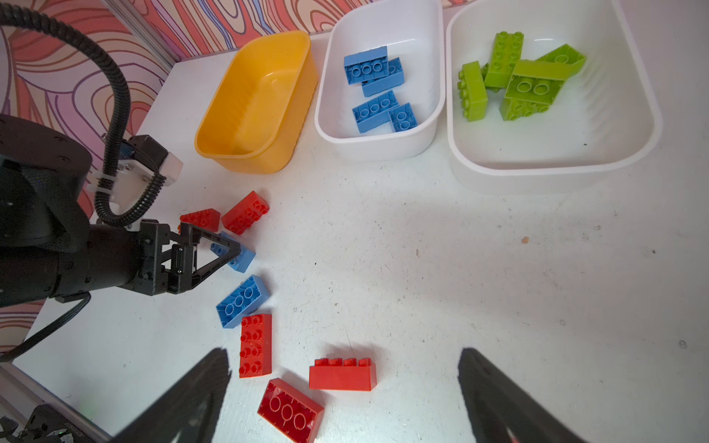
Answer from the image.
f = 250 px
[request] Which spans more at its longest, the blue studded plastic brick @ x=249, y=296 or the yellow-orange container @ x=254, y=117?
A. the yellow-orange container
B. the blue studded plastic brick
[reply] A. the yellow-orange container
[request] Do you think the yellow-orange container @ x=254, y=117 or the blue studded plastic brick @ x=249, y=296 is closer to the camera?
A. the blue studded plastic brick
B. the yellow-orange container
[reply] A. the blue studded plastic brick
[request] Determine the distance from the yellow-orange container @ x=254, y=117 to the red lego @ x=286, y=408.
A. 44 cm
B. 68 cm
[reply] A. 44 cm
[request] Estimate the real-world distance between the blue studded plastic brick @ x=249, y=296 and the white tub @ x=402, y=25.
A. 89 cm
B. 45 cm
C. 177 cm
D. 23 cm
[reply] B. 45 cm
